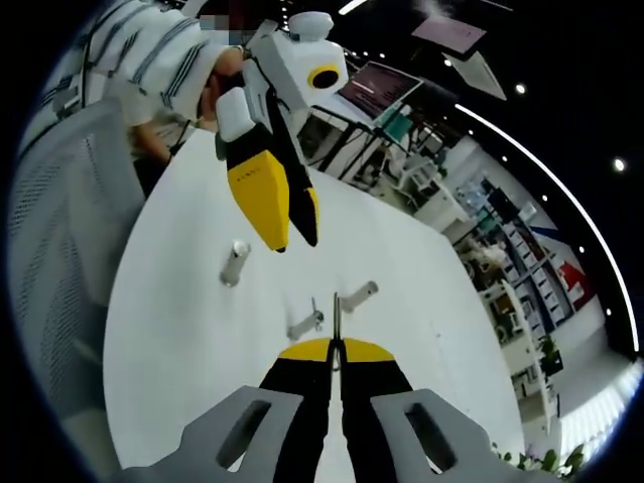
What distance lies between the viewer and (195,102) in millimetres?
131

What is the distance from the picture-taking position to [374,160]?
240.0 cm

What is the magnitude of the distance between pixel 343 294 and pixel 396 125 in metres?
1.810

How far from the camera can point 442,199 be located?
302.8cm

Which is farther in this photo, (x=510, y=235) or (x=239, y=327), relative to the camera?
(x=510, y=235)

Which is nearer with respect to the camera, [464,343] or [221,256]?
[221,256]

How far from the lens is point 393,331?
0.343 meters

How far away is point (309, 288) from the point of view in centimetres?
30.8

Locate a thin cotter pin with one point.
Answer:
[337,315]

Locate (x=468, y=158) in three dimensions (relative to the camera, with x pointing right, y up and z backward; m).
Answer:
(3.919, 2.278, -4.497)

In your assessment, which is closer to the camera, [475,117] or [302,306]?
[302,306]

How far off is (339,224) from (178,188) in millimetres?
329

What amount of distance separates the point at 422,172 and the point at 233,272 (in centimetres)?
394.5

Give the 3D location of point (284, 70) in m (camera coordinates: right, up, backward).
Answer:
(-0.029, 0.125, -0.117)

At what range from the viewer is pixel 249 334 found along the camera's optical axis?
21.4cm

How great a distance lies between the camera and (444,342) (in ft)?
1.333

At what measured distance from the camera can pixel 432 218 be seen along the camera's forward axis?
3126mm

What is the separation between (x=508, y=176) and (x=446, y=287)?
5.567m
